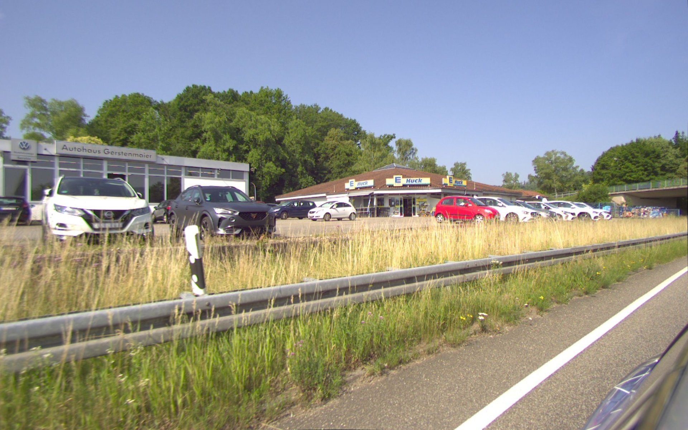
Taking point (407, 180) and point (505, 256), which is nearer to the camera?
point (505, 256)

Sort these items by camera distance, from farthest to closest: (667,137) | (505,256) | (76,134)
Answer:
(667,137) → (76,134) → (505,256)

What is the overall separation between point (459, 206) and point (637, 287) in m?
12.3

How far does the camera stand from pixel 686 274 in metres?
8.68

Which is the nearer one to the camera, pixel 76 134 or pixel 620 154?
pixel 76 134

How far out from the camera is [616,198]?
201 ft

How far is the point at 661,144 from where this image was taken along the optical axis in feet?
226

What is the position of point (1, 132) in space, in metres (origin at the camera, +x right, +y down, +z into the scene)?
(-53.04, -11.91, 55.86)

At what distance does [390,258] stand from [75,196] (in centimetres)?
621

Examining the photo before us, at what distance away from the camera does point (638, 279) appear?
7.95 meters

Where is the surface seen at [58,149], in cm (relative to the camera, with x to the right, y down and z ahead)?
(-1712, -358, 2171)

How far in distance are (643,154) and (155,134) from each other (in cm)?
9589

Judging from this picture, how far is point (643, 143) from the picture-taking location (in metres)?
69.8

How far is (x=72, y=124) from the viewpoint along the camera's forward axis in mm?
68650

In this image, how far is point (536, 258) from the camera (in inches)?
266

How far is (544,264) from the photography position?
6.64 metres

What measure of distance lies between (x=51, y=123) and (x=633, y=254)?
273 feet

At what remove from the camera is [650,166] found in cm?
6861

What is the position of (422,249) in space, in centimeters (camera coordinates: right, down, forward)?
(152, 67, 648)

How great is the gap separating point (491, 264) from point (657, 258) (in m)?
8.53

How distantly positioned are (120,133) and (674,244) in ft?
283

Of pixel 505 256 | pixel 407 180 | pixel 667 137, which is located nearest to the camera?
pixel 505 256

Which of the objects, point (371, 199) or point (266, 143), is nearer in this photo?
point (371, 199)
